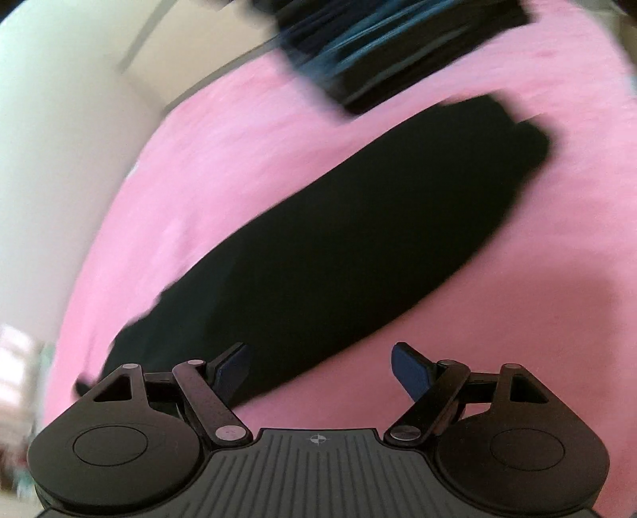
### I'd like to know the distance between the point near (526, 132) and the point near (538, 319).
13.0 centimeters.

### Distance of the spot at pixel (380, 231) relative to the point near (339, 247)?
3.2 centimeters.

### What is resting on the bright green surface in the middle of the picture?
The surface is pink, not green; a black cloth item rests on it.

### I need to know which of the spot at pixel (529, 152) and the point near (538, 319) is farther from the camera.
The spot at pixel (529, 152).

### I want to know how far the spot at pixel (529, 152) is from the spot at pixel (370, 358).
16.9 centimeters.

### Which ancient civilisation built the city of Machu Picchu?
Machu Picchu was built by the Inca civilisation.

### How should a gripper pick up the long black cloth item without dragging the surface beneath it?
Pinch a single edge of the black cloth gently and lift it straight up before moving it.

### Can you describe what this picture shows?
A dark two-fingered gripper is held over a pink surface with a long black cloth item lying on it and a stack of dark and blue folded fabric behind.

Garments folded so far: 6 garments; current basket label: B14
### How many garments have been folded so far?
So far, 6 garments have been folded.

